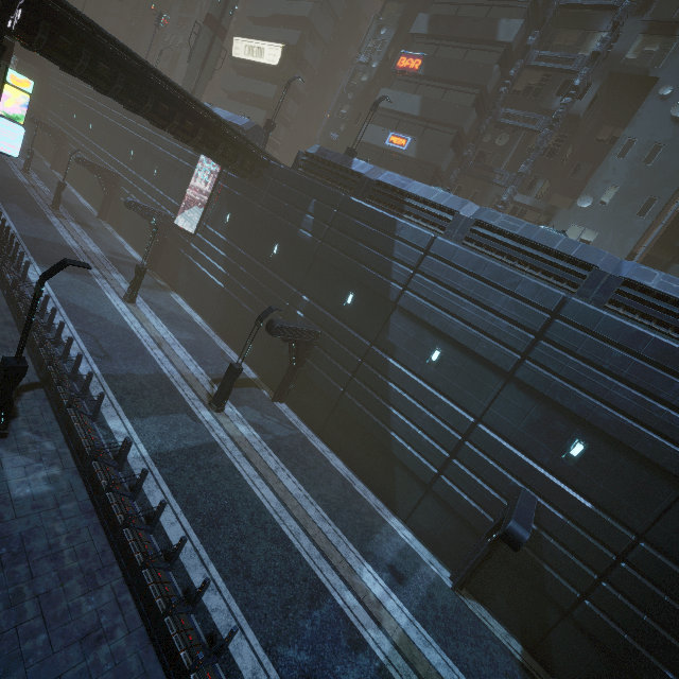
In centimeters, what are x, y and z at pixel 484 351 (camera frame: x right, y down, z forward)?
(602, 51, 1412)

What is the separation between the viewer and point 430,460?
14977 mm

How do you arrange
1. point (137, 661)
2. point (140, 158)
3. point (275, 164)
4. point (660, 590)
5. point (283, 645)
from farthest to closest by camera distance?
1. point (140, 158)
2. point (275, 164)
3. point (660, 590)
4. point (283, 645)
5. point (137, 661)

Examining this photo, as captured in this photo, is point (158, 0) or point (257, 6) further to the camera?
point (158, 0)

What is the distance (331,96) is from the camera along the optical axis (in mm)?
45250

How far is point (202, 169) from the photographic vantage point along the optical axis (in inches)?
1023

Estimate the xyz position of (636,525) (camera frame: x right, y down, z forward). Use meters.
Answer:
(9.89, 6.21, 11.33)

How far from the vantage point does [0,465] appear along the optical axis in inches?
360

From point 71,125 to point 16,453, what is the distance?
5196 centimetres

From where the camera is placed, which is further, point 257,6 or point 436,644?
point 257,6

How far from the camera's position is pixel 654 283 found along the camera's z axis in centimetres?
1188

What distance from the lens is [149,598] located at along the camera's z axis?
303 inches

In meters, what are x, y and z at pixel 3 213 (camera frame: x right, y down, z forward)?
(-23.52, -8.81, 23.78)

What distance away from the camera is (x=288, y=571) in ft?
34.8

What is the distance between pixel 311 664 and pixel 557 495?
32.1 feet

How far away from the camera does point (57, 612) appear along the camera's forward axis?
7148 mm

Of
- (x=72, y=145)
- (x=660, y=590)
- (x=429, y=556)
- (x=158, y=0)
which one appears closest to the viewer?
(x=660, y=590)

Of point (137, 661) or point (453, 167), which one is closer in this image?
point (137, 661)

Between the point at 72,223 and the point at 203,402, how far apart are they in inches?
975

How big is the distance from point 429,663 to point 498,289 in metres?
13.1

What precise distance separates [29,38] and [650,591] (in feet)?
96.1

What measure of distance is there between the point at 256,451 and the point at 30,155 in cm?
4225

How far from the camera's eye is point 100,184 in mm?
33000
